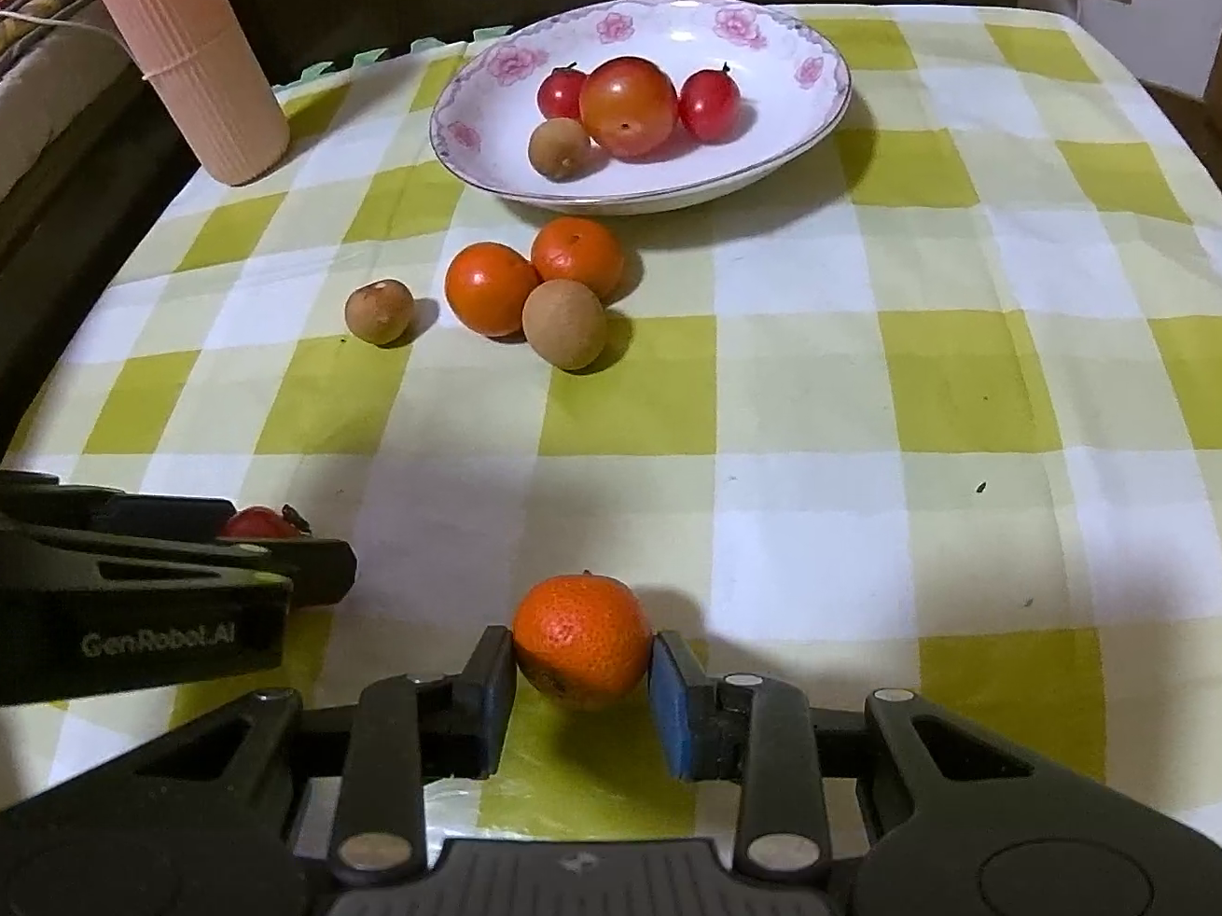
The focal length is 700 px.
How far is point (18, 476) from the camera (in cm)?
16.3
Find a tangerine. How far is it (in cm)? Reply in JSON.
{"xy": [584, 638], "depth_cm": 13.2}
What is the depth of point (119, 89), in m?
0.336
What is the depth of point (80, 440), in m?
0.266
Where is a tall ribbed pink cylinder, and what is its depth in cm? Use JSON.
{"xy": [185, 37], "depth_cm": 25.4}
